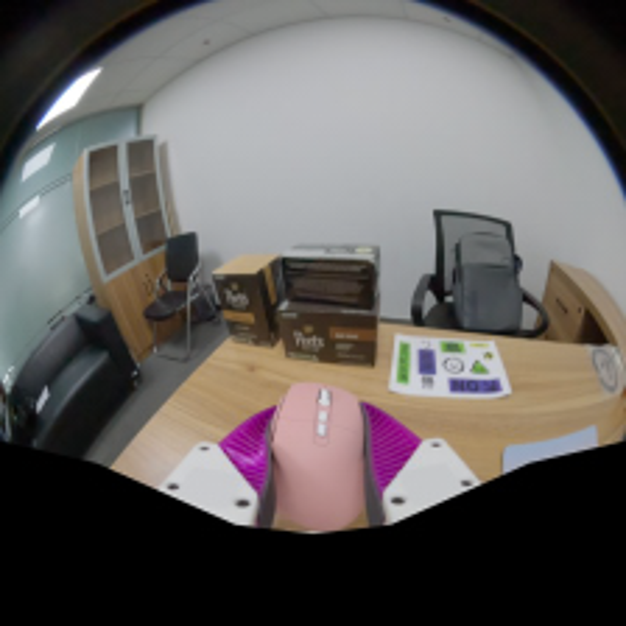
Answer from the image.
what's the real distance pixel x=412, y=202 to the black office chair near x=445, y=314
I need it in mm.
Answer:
725
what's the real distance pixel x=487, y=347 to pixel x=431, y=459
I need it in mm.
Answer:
388
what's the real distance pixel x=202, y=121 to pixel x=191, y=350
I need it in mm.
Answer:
1915
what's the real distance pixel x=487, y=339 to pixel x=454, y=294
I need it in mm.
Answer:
570
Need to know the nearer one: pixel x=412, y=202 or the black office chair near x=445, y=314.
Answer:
black office chair near x=445, y=314
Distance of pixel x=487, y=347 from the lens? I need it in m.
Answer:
0.357
